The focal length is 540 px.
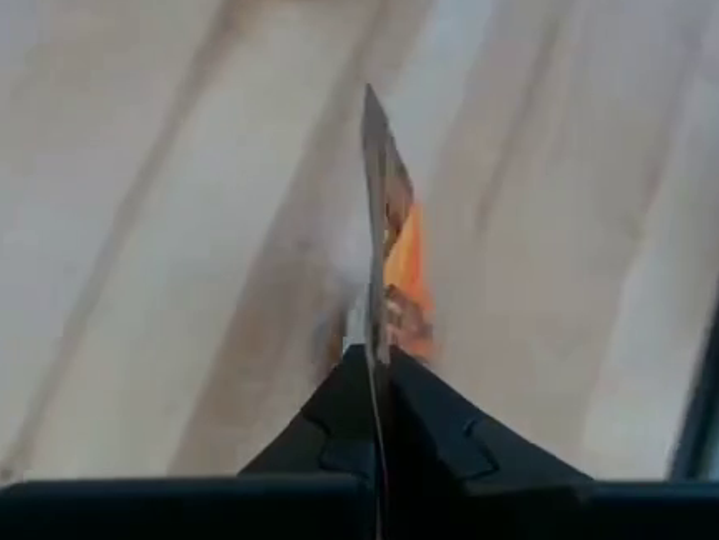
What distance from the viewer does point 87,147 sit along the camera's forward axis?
175mm

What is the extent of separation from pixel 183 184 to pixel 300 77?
2.35 inches

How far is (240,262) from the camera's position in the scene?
18.8cm

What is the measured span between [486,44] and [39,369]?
0.209 metres

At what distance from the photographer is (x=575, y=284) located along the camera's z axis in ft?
0.760

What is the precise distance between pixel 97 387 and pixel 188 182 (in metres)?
0.075

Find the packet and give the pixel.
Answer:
(391, 264)

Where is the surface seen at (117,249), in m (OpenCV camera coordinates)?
(-0.081, -0.007, 0.175)

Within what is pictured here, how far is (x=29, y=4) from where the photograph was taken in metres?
0.172

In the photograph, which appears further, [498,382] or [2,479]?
[498,382]

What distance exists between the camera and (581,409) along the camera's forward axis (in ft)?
0.747

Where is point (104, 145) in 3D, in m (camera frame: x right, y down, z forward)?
(-0.087, -0.042, 0.176)

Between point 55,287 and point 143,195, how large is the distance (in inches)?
1.63

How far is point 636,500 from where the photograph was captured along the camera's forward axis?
3.6 cm

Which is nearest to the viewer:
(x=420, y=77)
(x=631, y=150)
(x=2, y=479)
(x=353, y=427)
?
(x=353, y=427)

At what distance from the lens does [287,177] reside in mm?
196

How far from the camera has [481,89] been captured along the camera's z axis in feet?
0.738

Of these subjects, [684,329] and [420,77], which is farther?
[684,329]
